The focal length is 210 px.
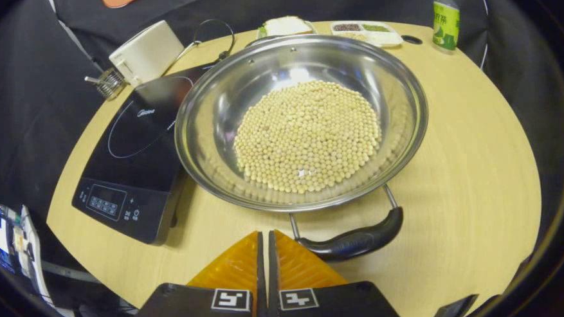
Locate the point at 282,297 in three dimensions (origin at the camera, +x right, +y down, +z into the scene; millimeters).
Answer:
(2, 61, 63)

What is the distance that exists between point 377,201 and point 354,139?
0.270 feet

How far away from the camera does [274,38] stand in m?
0.264

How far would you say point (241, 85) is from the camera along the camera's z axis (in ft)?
0.932

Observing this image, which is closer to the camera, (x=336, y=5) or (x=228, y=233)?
(x=228, y=233)

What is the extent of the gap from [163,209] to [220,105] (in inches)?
6.88

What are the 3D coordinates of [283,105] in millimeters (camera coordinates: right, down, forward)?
(3, -81, 270)

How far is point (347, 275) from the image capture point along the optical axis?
162 mm

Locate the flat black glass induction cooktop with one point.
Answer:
(139, 148)

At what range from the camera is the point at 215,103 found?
0.268 m

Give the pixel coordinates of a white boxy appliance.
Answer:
(146, 53)

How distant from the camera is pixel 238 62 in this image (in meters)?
0.272

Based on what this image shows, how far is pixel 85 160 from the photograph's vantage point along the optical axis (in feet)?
1.169

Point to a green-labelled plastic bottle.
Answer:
[445, 18]

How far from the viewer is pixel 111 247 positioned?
22.0 cm

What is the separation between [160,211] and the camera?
0.190 metres

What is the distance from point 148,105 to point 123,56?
250 millimetres

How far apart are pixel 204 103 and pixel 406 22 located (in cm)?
77.5

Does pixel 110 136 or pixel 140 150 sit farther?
pixel 110 136

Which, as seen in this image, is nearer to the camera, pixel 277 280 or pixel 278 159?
pixel 277 280

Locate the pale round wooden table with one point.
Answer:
[467, 174]

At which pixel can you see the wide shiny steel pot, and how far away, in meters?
(209, 129), 0.251 meters
